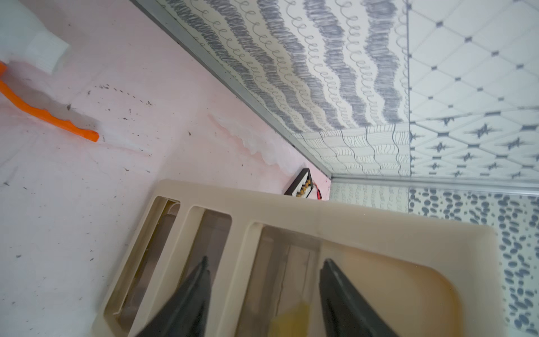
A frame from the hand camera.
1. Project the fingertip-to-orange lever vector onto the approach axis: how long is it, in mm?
about 99 mm
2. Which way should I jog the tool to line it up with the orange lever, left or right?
left
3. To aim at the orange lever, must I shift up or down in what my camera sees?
up
